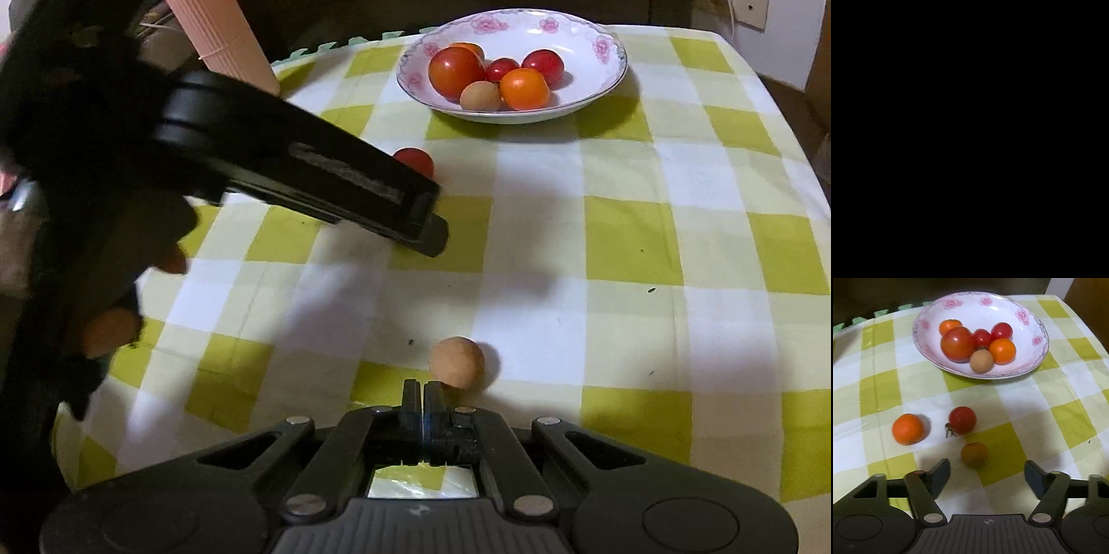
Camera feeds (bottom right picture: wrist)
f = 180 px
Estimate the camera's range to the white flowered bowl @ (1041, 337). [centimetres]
Around 22.7 cm.
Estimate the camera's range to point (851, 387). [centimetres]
Around 20.5 cm.
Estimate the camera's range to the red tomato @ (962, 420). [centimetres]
Around 18.0 cm.
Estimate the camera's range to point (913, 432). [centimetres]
Around 16.7 cm.
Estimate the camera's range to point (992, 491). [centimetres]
Around 17.1 cm.
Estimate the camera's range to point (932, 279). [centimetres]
Around 24.9 cm.
